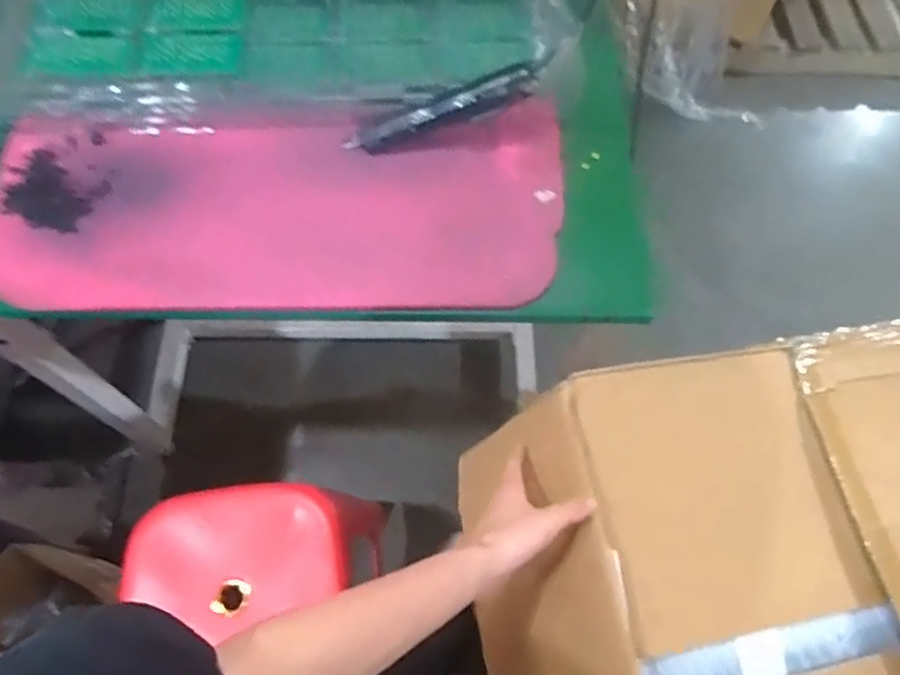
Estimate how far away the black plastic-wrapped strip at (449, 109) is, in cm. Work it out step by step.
Edge pixels: (343, 145), (547, 65)
Physical span ≈ 24.0 cm
Span in pixels = sqrt((547 - 343)^2 + (145 - 65)^2) = 219 px
Focal length ≈ 650 px
Depth = focal length * physical span / span in pixels = 650 * 24.0 / 219 = 71.2 cm
